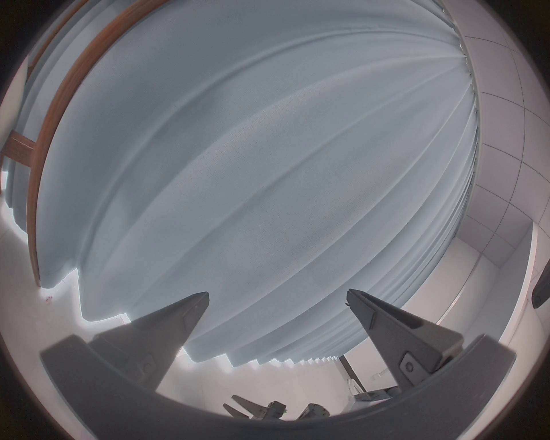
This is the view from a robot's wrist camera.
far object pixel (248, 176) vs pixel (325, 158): pixel (325, 158)
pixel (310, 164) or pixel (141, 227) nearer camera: pixel (141, 227)
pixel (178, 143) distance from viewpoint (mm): 126
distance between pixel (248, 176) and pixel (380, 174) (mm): 238
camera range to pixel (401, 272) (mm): 616
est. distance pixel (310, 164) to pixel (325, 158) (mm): 32
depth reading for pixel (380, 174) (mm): 233
